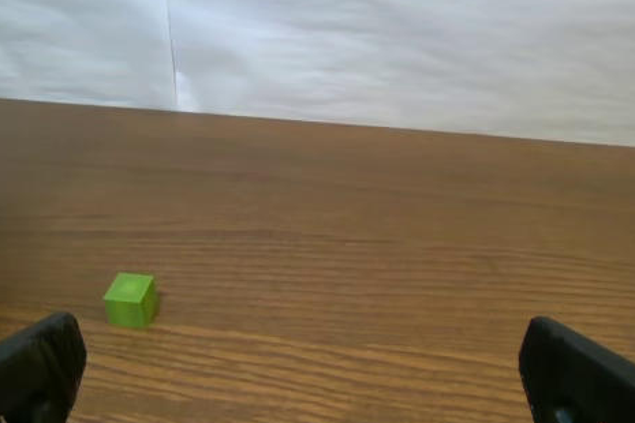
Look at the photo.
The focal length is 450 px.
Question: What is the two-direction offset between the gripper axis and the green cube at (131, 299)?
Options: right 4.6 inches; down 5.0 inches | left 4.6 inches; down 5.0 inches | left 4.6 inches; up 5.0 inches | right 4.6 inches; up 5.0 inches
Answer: left 4.6 inches; down 5.0 inches

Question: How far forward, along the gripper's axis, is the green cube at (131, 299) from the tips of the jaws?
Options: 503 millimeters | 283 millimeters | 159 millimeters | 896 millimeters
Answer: 159 millimeters

